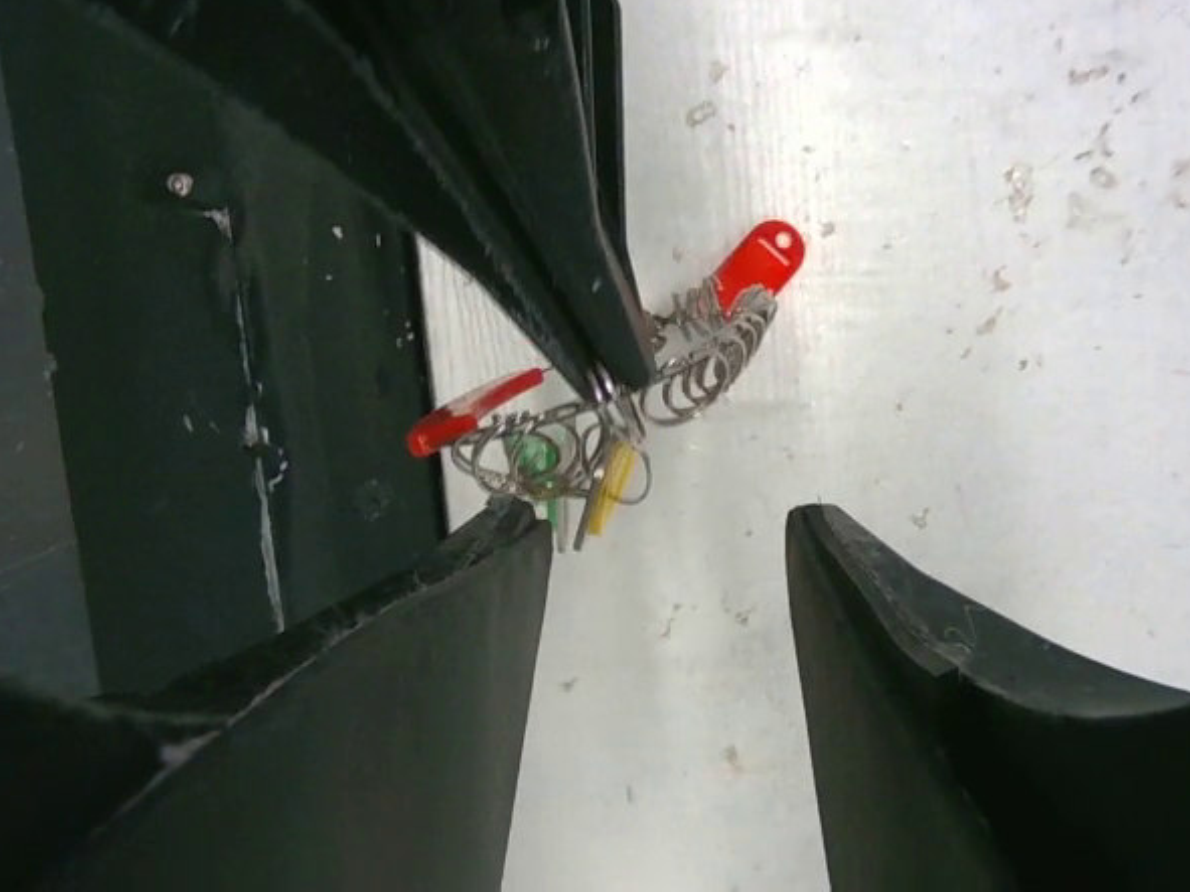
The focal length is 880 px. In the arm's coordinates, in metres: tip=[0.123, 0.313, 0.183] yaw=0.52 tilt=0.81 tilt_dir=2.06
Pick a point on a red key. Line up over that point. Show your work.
Red key: at (766, 258)
Spot straight below the gripper: (652, 427)
Offset right in the image: about 0.040 m
Offset up in the image: about 0.062 m
Image right, in the arm's axes = (cos(yaw), sin(yaw)) = (cos(0.52), sin(0.52)) = (0.868, 0.497)
Image up, in the arm's axes = (-sin(yaw), cos(yaw)) = (-0.497, 0.868)
Move = offset right * image right + offset up * image up = 0.040 * (0.868, 0.497) + 0.062 * (-0.497, 0.868) = (0.004, 0.074) m
New position = tip + move = (0.123, 0.313) + (0.004, 0.074) = (0.127, 0.387) m
Length of the move = sqrt(0.004^2 + 0.074^2) = 0.074 m
Lined up already (within 0.02 m)? 0.074 >= 0.02, so no
